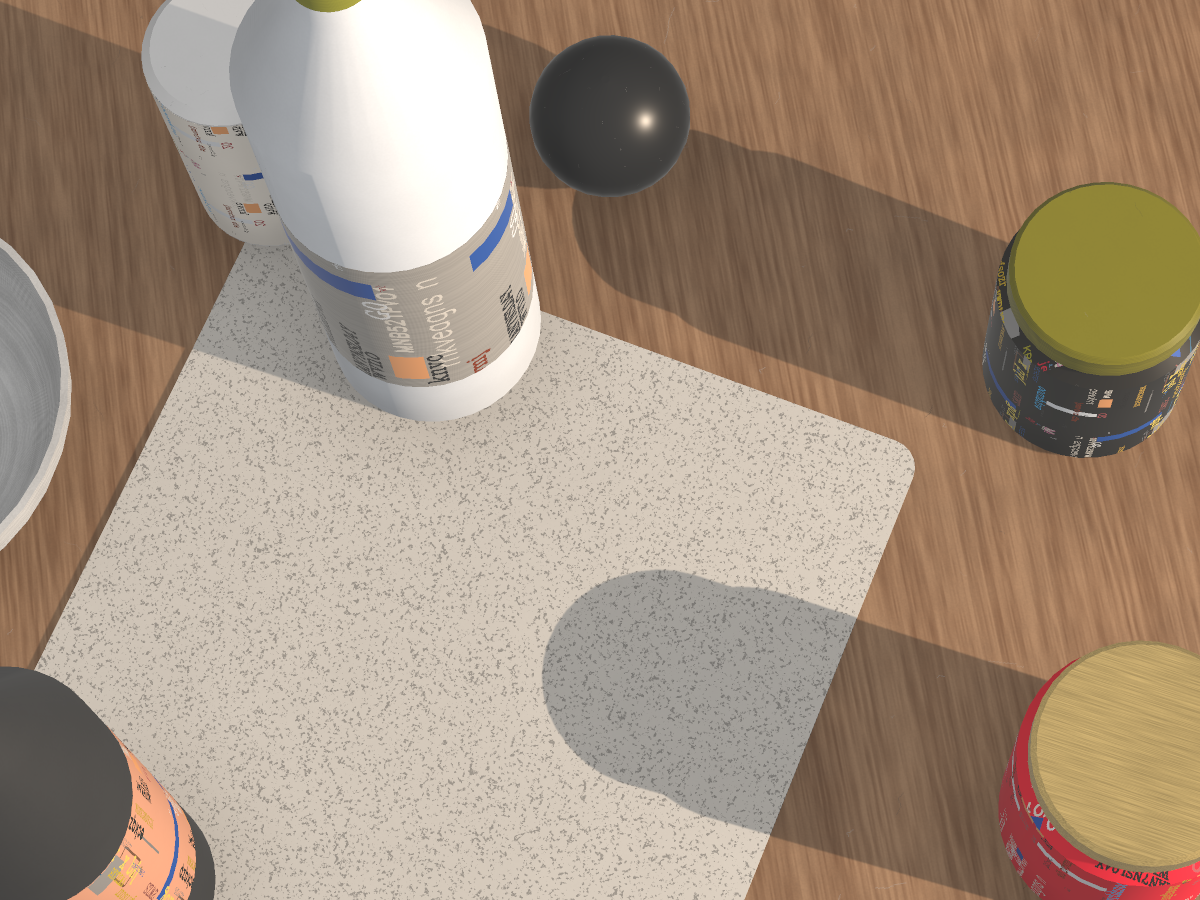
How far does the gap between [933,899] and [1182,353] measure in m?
0.229

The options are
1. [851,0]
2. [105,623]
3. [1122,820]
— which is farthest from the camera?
[851,0]

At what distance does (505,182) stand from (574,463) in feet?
0.537

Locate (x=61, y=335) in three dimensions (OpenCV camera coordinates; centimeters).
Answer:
(-21.2, -4.5, 109.6)

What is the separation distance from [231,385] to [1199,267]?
396mm

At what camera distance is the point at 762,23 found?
1200 mm

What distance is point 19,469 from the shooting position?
3.729ft

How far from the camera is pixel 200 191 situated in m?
1.147

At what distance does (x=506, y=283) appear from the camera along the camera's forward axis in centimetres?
106.4

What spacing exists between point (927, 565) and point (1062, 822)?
0.560ft

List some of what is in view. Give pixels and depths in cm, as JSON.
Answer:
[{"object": "jar", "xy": [1094, 320], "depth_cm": 103.6}]

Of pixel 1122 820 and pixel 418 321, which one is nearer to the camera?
pixel 1122 820

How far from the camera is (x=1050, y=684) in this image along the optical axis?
1003 mm

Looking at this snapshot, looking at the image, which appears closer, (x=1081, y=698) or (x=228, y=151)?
(x=1081, y=698)

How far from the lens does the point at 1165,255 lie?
104.3cm

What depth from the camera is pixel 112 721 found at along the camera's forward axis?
1110mm

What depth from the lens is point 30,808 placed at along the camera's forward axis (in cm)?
88.0

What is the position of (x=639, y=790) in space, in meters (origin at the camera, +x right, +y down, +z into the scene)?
(0.015, 0.133, 1.088)
